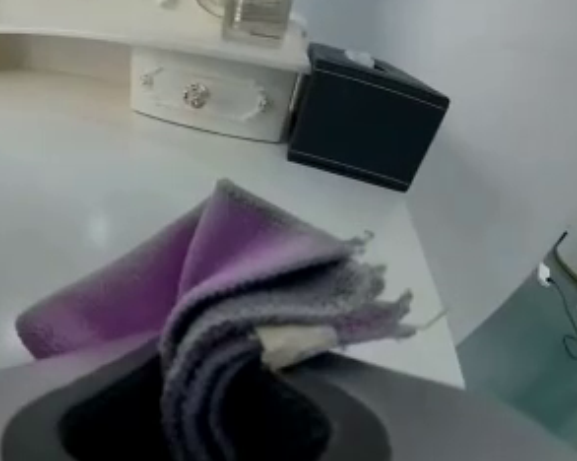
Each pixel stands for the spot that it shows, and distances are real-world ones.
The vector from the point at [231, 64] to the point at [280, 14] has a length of 68 mm.
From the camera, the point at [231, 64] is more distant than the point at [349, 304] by 160 mm.
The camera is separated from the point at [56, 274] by 126 mm.
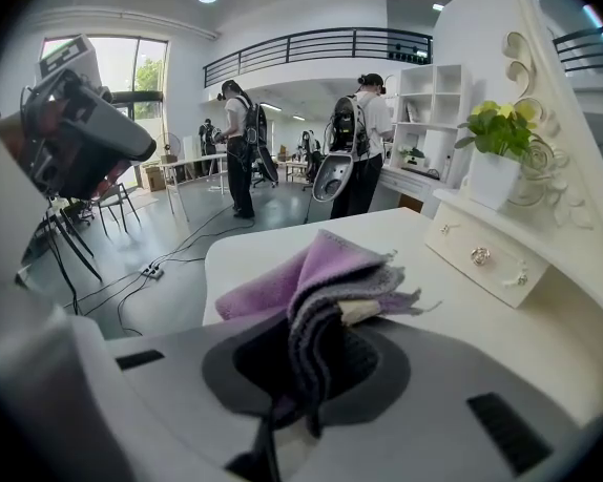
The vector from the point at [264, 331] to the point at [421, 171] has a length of 2007 mm.
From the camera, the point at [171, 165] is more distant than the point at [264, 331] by 1461 mm.
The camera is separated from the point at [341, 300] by 75 mm.
